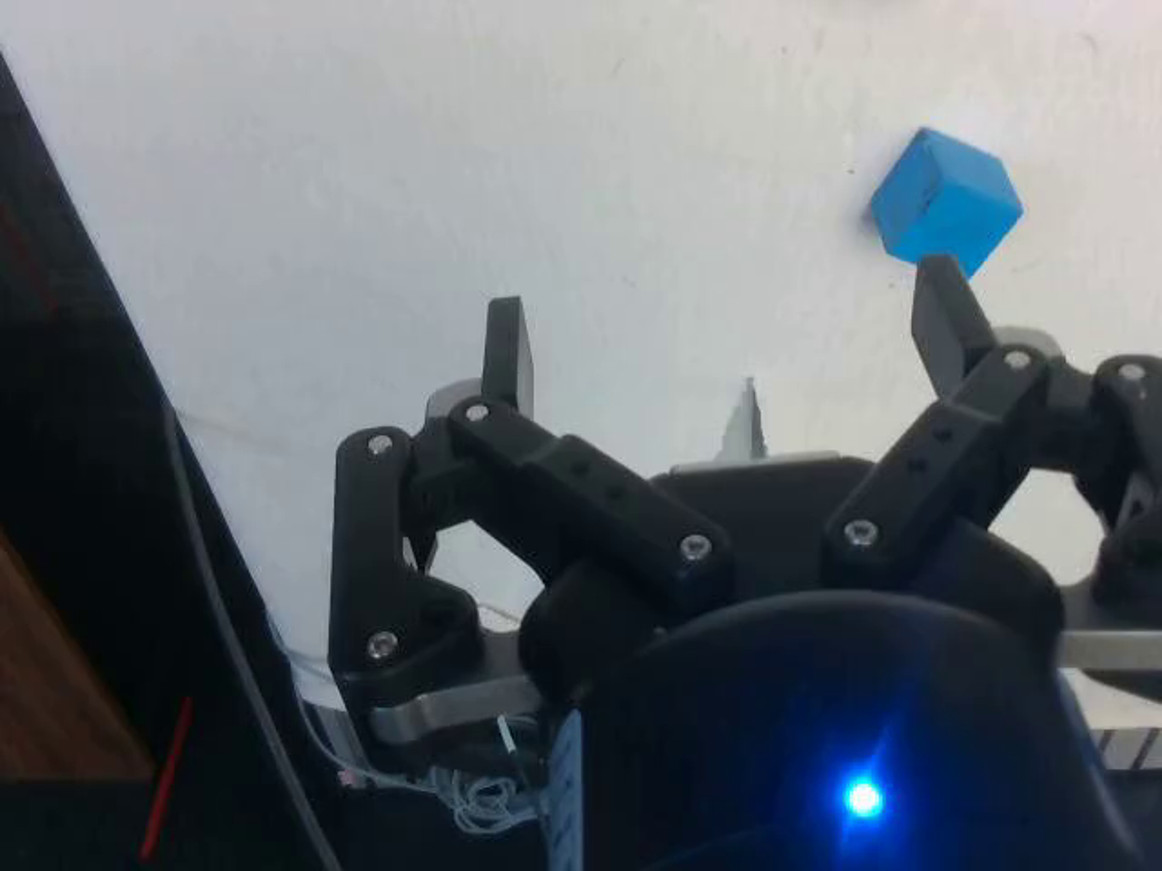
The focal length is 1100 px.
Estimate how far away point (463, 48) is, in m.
0.544
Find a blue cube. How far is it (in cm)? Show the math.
Position in the image: (946, 200)
Opposite edges: (908, 259), (984, 153)
Size in the image = sqrt((984 - 908)^2 + (259 - 153)^2) = 130 px
True size ≈ 6.8 cm
Distance from the camera = focal length * true size / size in the image = 1100 * 6.8 / 130 = 57.5 cm
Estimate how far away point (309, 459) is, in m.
0.755
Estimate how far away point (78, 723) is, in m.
1.120
